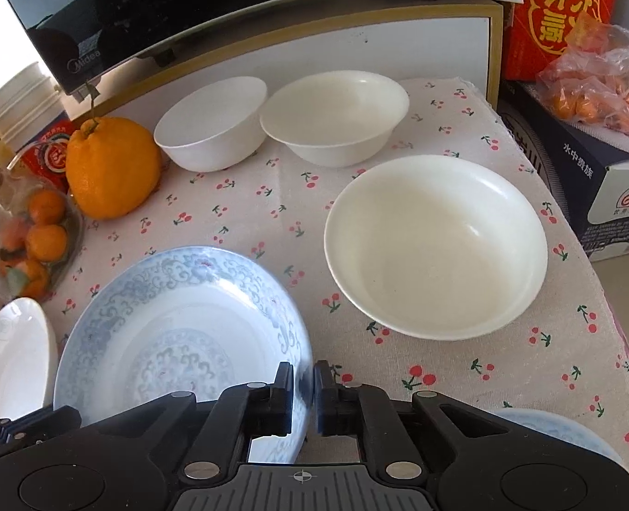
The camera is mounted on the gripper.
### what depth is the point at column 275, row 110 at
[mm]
~267 millimeters

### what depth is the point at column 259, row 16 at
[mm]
~315 millimeters

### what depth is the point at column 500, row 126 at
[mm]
~253 millimeters

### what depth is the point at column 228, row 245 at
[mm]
~243 millimeters

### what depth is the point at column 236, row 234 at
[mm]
~247 millimeters

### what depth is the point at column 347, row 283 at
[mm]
~161 millimeters

